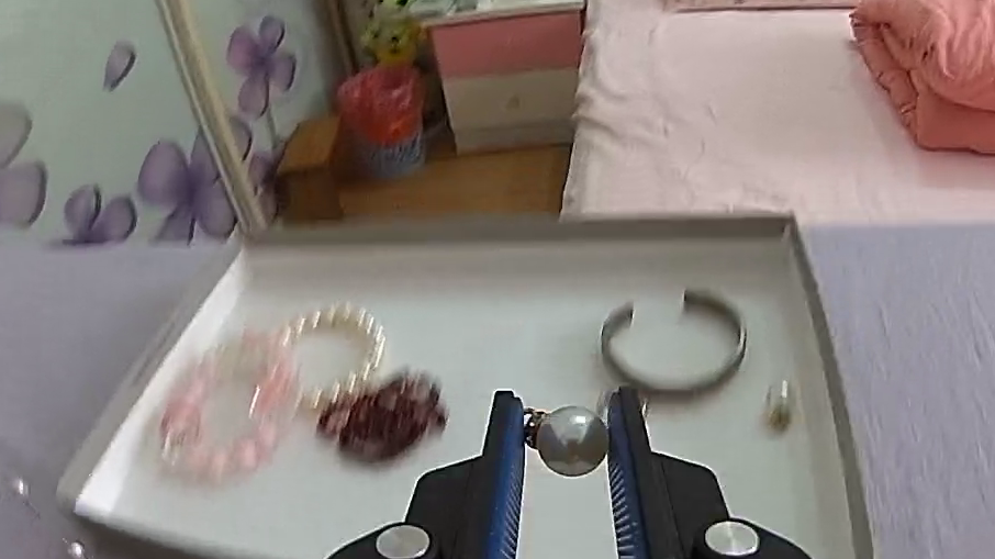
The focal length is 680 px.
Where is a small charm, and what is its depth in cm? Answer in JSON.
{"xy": [778, 407], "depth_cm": 26.4}
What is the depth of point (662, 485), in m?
0.086
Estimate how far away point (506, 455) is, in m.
0.100
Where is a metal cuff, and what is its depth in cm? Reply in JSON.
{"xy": [711, 303], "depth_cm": 32.3}
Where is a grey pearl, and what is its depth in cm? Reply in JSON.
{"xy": [570, 437], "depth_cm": 11.8}
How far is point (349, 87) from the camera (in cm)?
197.3
